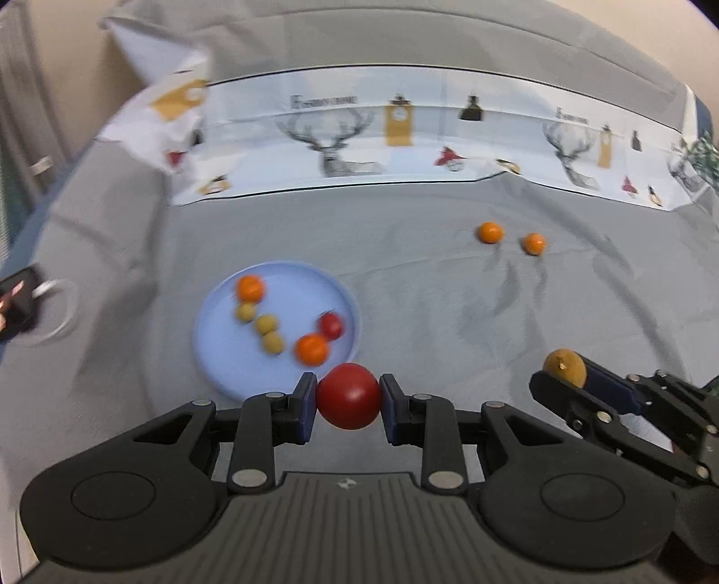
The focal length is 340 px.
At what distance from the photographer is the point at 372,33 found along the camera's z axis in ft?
1.590

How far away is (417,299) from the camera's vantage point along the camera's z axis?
443 mm

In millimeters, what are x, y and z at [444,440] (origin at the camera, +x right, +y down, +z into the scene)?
(23, 35, 75)

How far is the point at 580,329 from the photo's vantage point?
42.0 cm

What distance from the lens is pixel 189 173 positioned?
22.25 inches

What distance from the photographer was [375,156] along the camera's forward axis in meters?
0.638

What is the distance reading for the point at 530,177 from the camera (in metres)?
0.625

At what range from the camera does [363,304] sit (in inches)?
17.16

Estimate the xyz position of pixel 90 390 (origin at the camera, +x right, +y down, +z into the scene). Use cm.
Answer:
(-23.4, 8.1, 22.6)

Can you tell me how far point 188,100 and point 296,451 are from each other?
1.976 ft

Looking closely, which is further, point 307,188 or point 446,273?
point 307,188

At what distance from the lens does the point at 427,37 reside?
494 millimetres

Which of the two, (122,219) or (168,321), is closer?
(122,219)

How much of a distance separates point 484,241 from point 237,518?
54.0 centimetres

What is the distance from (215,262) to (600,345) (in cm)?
59.6

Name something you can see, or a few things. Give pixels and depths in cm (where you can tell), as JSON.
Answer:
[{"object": "white deer-print fabric", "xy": [342, 148], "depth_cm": 63.9}, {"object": "dark phone", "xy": [18, 301]}, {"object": "light blue plate", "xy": [216, 324], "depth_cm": 39.1}, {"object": "grey cloth", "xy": [450, 306], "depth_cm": 43.9}, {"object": "red tomato", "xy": [348, 395], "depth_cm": 12.7}]

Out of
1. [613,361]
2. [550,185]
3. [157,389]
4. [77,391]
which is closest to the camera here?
[77,391]

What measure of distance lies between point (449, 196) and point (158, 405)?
1.863 feet
